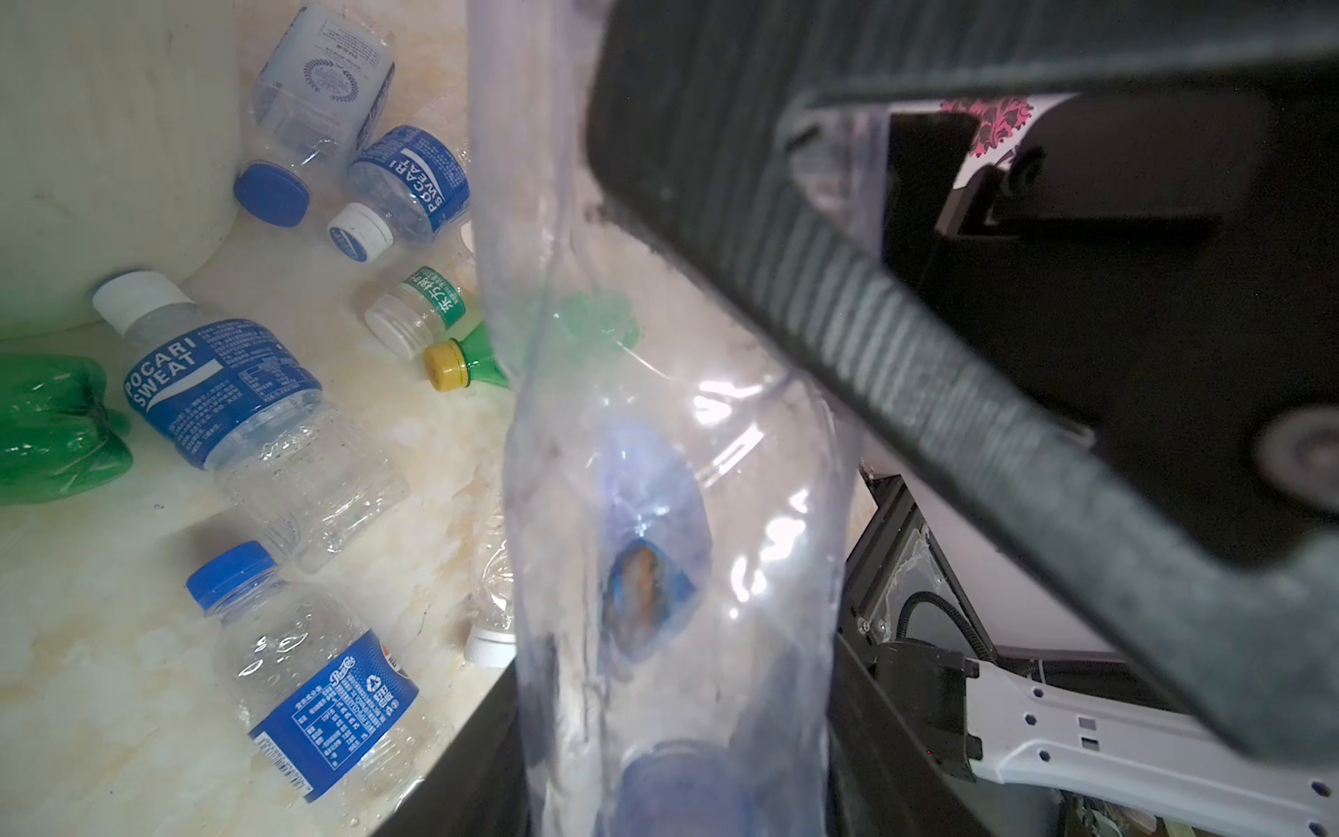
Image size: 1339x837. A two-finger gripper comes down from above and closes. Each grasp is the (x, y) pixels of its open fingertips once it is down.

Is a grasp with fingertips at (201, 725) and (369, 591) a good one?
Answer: Yes

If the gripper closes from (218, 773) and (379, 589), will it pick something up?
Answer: Yes

